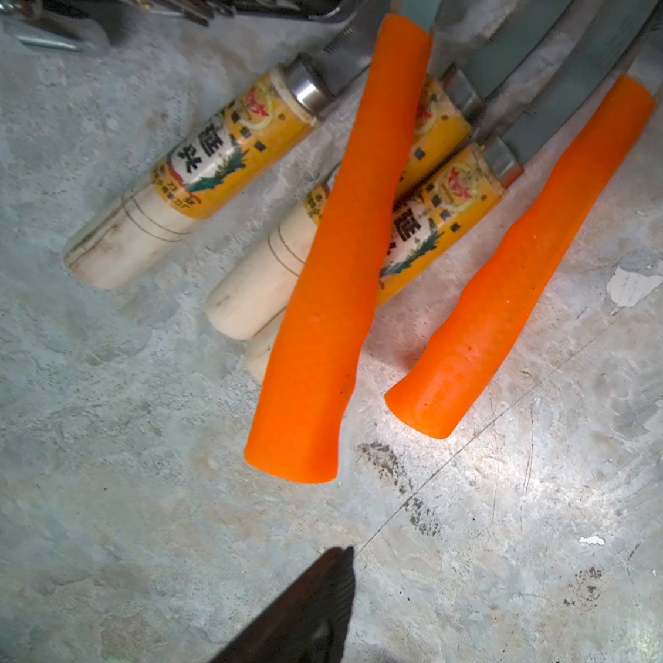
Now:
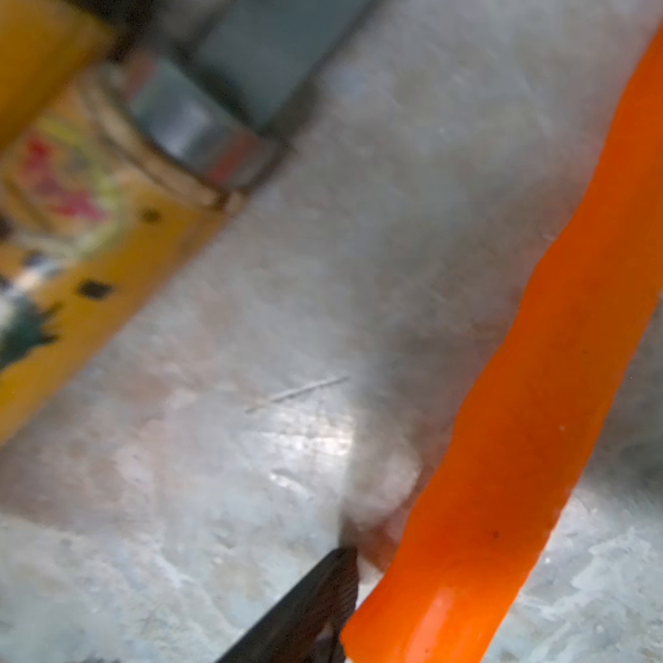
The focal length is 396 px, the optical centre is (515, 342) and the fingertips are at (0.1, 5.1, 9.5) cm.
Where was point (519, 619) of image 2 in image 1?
[610, 448]
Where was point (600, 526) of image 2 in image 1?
out of view
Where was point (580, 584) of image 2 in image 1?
[649, 427]
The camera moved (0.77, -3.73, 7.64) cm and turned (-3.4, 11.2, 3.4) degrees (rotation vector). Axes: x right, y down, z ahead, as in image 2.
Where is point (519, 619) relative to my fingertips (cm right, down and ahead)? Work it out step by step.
Match in image 1: (610, 448)
Lens distortion: small
Corrected for the turn = (610, 448) rotated by (3.4, -11.2, -3.4) degrees = (535, 417)
Disparity in y = 417 − 619 = -202 px
Pixels from centre = 417 − 342 = 75 px
Depth = (focal length × move down − pixels from centre × move ahead) ÷ disparity = (396 × (-3.73) − 75 × 7.64) ÷ (-202) = (-1477.08 − 573) ÷ (-202) = -2050.08 ÷ (-202) = 10.1 cm
Right of the camera ≈ 0.1 cm
Down from the camera ≈ 6.6 cm
From the fingertips = (right, down, depth) − fingertips = (0.1, 6.6, 10.1) − (0.1, 5.1, 9.5) = (0.0, 1.5, 0.6) cm
If I closed now, would that point be between the fingertips? maybe
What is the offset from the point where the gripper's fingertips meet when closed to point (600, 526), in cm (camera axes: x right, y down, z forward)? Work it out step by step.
Match in image 1: out of view, so can't triangulate
Depth ≈ 9.6 cm
Right of the camera ≈ 2.1 cm
Down from the camera ≈ 4.2 cm
From the fingertips = (right, down, depth) − fingertips = (2.1, 4.2, 9.6) − (0.1, 5.1, 9.5) = (2.0, -0.9, 0.1) cm
If I closed now, would that point be between the fingertips? maybe
